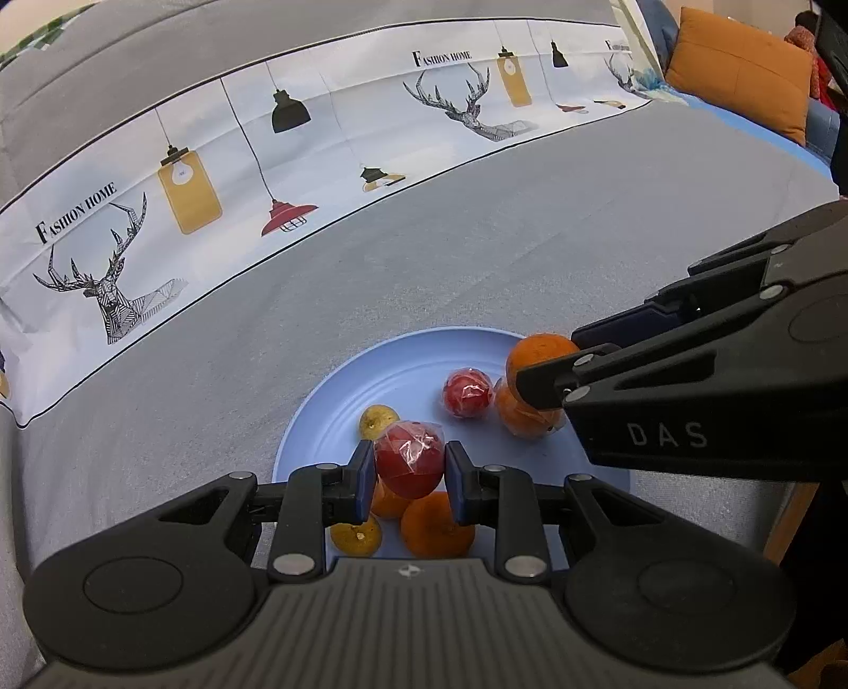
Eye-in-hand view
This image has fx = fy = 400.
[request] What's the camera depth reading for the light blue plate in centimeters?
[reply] 22.2 centimeters
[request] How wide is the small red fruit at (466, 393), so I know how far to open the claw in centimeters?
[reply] 2.5 centimeters
